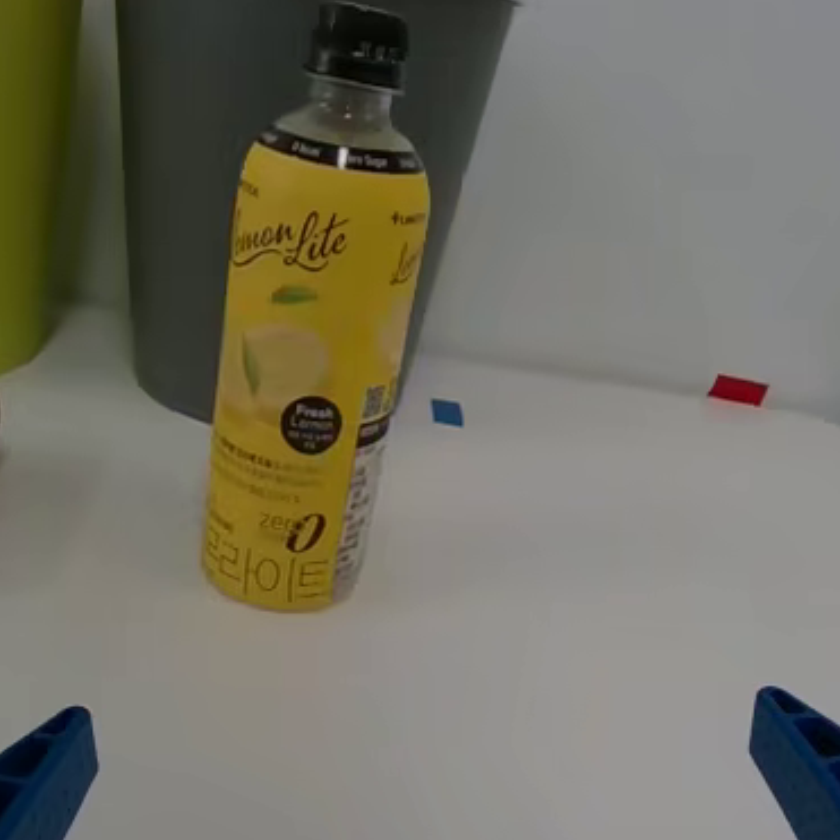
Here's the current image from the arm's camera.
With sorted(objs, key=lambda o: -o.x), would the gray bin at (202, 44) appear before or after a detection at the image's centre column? after
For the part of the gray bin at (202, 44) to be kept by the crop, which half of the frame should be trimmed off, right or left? right
